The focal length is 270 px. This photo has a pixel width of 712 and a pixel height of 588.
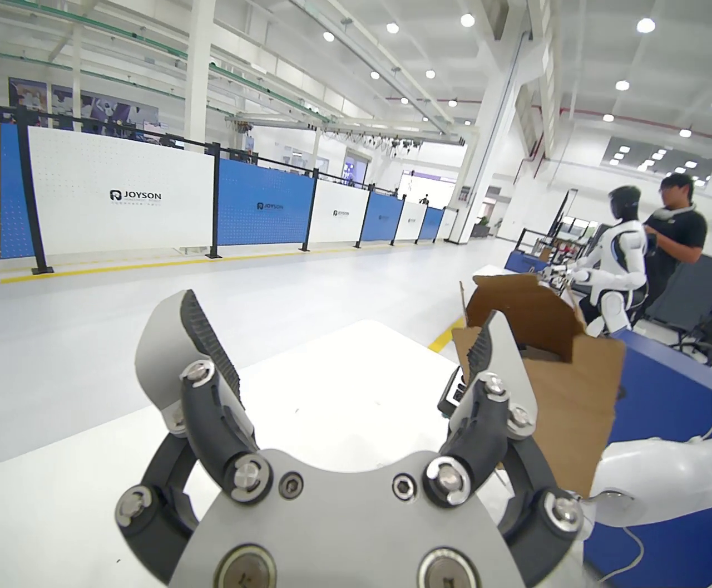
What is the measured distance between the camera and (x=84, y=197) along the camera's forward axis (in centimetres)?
195.9

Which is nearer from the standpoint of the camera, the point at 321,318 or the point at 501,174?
the point at 321,318

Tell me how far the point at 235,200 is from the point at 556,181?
7764mm

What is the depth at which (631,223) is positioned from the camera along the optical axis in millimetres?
1659

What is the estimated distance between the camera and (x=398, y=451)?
0.431 metres

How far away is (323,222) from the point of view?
157.94 inches

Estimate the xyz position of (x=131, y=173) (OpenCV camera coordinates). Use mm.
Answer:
(-1810, -1075, 2129)

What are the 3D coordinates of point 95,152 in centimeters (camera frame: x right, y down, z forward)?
(-192.6, -114.1, 188.6)

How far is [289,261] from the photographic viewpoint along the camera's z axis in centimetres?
346.3

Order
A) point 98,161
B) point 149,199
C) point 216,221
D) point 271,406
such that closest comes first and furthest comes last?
point 271,406 < point 98,161 < point 149,199 < point 216,221

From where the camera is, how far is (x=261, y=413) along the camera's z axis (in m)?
0.442

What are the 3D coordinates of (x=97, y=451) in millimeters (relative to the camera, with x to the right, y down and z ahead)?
(-326, 195, 321)

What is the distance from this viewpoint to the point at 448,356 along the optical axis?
2119 millimetres

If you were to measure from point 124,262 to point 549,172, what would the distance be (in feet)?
29.387

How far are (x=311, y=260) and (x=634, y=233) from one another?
3.184 meters

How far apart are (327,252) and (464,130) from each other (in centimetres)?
484.2

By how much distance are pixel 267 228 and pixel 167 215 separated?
1138 mm

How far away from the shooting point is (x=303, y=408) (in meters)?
0.471

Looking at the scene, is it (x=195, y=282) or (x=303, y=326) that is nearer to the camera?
(x=303, y=326)

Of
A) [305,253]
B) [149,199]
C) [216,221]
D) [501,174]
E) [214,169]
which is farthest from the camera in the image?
[501,174]

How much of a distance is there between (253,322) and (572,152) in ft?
28.374

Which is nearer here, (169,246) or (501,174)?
(169,246)

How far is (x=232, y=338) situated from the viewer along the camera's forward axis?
175.6cm
